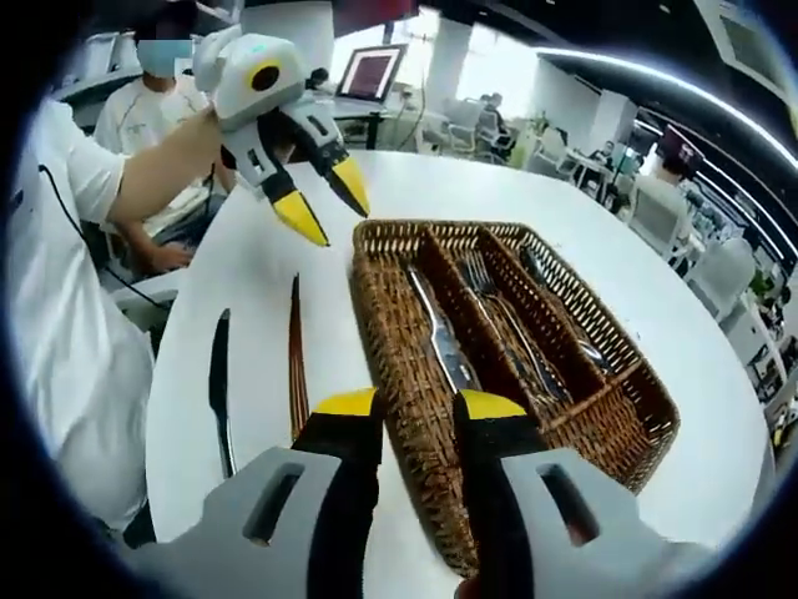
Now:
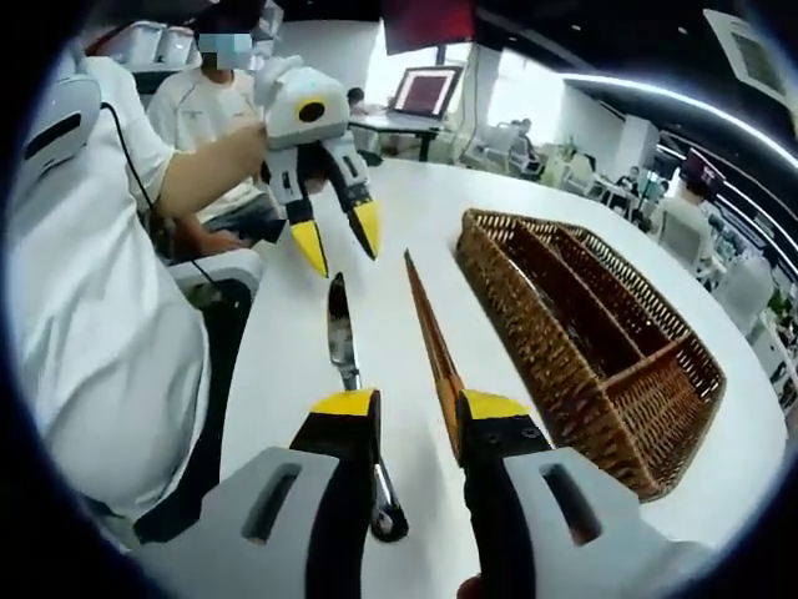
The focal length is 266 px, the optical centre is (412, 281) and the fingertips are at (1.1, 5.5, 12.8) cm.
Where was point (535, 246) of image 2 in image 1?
[445, 259]
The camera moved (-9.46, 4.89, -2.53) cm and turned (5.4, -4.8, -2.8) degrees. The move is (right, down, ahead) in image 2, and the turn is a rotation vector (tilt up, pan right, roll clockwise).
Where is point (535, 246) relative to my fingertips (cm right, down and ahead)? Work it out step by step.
Same point in image 1: (445, 259)
Lens distortion: too large to triangulate
Estimated depth ~ 29.4 cm
Right of the camera ~ 14.8 cm
Down from the camera ~ -4.2 cm
From the fingertips = (right, down, depth) - fingertips = (14.8, -4.2, 29.4) - (1.1, 5.5, 12.8) = (13.7, -9.7, 16.6) cm
Between the fingers? no
